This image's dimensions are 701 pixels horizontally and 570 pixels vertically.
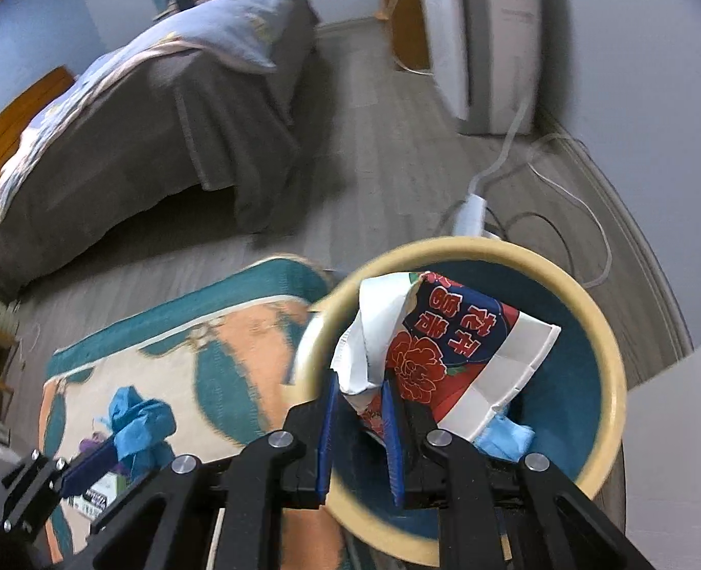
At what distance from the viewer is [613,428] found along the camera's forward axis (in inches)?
5.79

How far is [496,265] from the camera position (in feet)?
0.840

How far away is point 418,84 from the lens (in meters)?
1.047

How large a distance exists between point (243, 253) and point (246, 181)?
16.6 cm

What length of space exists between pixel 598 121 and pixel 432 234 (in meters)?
0.498

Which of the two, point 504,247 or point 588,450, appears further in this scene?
point 504,247

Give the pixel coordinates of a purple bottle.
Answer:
(93, 442)

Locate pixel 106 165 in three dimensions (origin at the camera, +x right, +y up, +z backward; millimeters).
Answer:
(-625, 318, -585)

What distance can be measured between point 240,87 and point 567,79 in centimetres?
78.4

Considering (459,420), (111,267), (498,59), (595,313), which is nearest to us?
(459,420)

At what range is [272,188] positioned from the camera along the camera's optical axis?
742 millimetres

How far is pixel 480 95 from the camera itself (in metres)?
0.675

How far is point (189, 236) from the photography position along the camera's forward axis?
0.795 m

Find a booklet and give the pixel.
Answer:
[94, 497]

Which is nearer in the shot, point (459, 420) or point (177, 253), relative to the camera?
point (459, 420)

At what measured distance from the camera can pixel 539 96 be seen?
68.7cm

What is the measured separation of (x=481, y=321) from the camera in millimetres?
105

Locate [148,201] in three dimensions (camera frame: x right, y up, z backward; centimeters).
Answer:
(-53.4, 22.9, -68.7)

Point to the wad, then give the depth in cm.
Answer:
(141, 426), 12.1 cm

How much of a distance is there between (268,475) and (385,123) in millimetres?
1014
